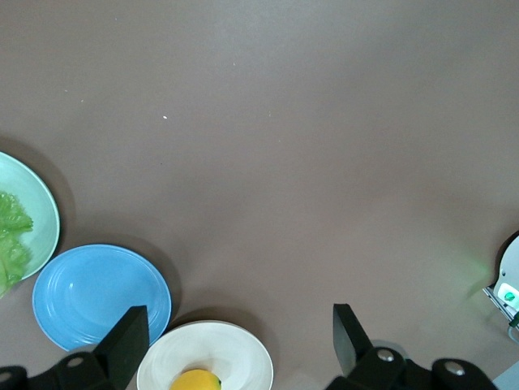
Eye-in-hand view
[INFO] the lemon at (200, 378) along-axis offset from the gripper tips (millimetres): 322
[INFO] left or right from the fingertips to the lemon at (200, 378): left
[INFO] Vertical fingertip aim correction toward the lemon at (200, 378) (wrist cam): down
